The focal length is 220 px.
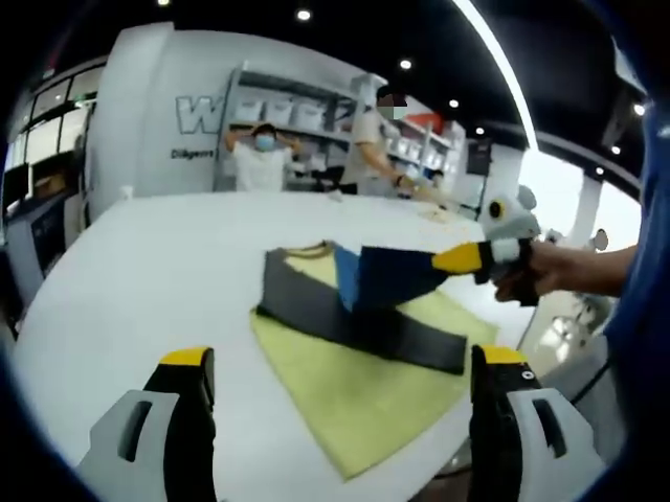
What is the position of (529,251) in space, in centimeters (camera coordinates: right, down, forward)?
(21.3, 0.1, 18.4)

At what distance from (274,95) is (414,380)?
3.022m

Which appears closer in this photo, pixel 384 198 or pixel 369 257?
pixel 369 257

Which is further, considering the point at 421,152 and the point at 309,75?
the point at 421,152

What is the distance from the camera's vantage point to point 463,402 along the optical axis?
194 millimetres

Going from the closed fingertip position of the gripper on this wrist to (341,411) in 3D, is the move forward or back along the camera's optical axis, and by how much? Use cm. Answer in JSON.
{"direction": "forward", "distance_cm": 5.7}

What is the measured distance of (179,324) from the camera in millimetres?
230

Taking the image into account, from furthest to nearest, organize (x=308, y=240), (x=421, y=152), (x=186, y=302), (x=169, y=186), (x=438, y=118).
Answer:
(x=438, y=118) → (x=421, y=152) → (x=169, y=186) → (x=308, y=240) → (x=186, y=302)

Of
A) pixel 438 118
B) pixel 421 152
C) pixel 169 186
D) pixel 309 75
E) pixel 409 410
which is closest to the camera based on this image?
pixel 409 410

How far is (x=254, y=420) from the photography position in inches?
5.99

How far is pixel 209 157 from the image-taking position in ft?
6.966

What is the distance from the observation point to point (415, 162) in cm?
341.0

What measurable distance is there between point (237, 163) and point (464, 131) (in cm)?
516.2

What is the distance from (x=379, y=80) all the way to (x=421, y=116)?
194.0 centimetres

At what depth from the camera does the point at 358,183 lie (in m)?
1.560

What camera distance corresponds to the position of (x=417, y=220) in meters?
1.137

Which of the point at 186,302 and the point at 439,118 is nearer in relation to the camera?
the point at 186,302

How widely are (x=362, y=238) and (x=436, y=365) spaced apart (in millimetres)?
468

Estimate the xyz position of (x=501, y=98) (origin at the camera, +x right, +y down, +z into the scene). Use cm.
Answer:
(302.8, -285.0, 257.2)

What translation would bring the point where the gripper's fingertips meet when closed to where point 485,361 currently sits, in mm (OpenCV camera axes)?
(72, 2, -44)

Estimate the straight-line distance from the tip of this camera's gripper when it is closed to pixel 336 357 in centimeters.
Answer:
14.8

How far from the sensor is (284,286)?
363 millimetres

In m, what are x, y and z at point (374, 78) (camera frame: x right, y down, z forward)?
(0.436, -2.203, 2.203)

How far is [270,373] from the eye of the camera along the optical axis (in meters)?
0.209

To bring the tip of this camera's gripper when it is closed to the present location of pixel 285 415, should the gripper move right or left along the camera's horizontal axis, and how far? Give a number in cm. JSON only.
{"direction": "left", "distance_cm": 5.0}

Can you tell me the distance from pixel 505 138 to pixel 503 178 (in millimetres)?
1090

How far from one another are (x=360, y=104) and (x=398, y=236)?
90.66 inches
